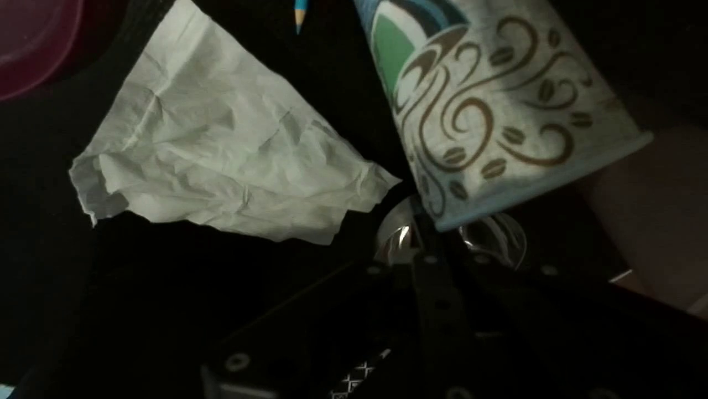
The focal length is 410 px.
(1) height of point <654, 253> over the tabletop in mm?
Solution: 136 millimeters.
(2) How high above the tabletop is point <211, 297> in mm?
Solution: 35 millimeters.
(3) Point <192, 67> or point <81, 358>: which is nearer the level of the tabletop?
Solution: Point <192, 67>.
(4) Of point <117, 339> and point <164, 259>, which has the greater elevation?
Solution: Point <117, 339>.
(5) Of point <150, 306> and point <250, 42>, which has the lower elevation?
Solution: Point <250, 42>.
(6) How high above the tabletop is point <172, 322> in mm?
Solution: 68 millimeters.
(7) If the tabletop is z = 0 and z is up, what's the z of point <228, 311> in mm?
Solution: 45 millimeters.
